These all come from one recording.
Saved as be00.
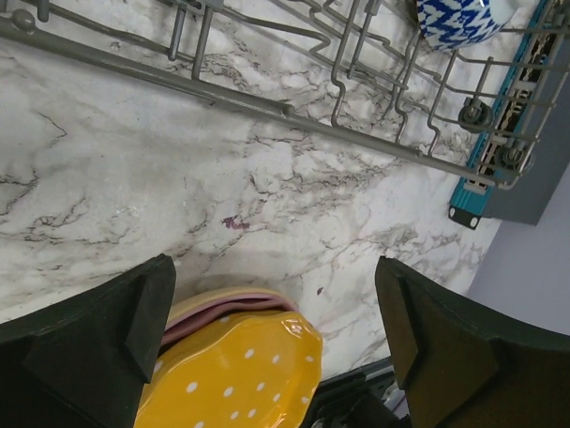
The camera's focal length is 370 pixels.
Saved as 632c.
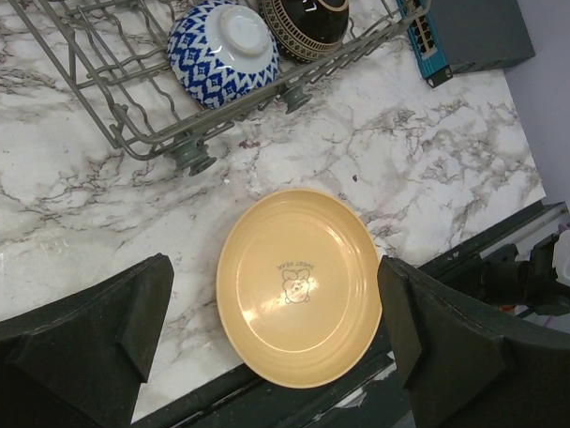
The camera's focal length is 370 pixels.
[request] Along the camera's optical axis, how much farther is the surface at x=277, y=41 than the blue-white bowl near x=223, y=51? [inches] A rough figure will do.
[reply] 3 in
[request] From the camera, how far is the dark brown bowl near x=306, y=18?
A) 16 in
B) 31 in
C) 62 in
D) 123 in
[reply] A)
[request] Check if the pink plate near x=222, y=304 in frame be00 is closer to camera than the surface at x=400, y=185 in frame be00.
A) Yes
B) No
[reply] A)
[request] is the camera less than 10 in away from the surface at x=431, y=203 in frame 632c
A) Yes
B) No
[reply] B)
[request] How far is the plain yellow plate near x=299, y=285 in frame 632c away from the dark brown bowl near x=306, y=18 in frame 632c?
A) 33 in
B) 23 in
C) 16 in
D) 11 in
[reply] D)
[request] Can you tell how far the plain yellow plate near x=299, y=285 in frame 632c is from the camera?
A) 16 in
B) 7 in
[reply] A)
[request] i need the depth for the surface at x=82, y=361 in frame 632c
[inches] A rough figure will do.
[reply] 4 in
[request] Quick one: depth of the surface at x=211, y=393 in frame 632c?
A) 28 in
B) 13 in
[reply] B)
